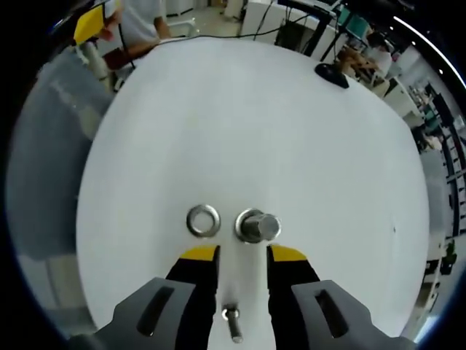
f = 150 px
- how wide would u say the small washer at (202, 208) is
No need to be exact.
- around 36 mm
